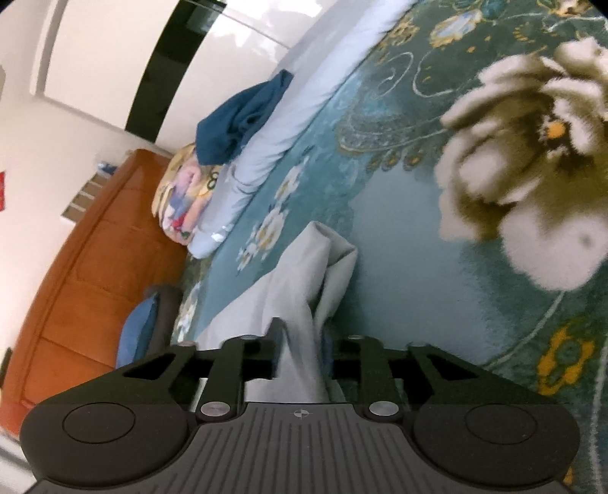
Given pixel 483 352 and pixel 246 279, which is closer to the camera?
pixel 483 352

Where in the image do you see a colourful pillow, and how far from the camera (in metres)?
(181,201), 1.116 metres

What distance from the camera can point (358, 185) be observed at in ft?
0.77

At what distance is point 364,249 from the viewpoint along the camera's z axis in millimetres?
191

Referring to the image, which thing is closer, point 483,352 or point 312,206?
point 483,352

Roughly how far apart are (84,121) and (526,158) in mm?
2440

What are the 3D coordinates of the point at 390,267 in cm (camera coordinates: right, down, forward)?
(5.2, 0.4, 16.1)

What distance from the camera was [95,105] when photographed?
4.812ft

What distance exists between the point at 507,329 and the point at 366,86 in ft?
1.09

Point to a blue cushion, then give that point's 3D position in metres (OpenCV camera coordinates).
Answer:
(136, 330), at (-0.533, 0.225, 0.792)

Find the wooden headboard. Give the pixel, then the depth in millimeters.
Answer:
[75,284], 889 millimeters

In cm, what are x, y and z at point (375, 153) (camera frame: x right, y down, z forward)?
(6.4, -9.2, 22.8)

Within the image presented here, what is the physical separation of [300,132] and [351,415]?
484mm

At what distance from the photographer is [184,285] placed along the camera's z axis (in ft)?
3.26

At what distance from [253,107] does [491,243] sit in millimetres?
714

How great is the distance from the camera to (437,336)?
113 millimetres

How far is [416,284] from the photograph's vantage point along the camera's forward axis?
13.8cm

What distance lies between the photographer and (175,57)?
131.5cm

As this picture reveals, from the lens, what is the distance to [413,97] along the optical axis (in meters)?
0.20

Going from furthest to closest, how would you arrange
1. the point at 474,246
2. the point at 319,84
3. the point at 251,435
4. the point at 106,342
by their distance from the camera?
the point at 106,342 > the point at 319,84 > the point at 474,246 > the point at 251,435
